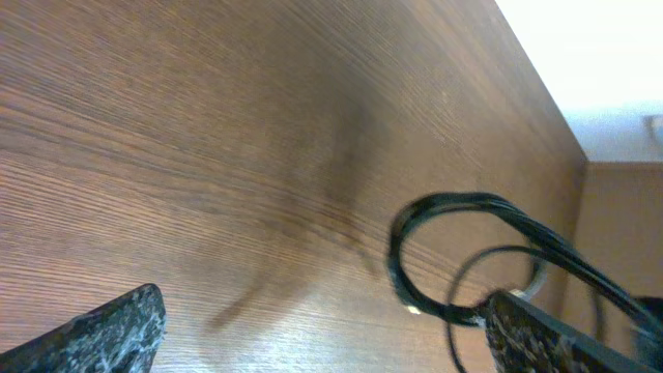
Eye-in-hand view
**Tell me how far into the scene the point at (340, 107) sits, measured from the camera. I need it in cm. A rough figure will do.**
The camera is 32 cm from the point at (340, 107).

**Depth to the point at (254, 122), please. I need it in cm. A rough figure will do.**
Looks like 26 cm.

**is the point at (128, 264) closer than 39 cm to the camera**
yep

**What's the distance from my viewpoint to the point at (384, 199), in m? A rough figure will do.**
About 0.37 m from the camera.

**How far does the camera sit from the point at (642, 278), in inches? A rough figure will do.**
About 30 in from the camera.

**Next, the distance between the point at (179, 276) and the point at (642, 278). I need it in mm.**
approx 988 mm

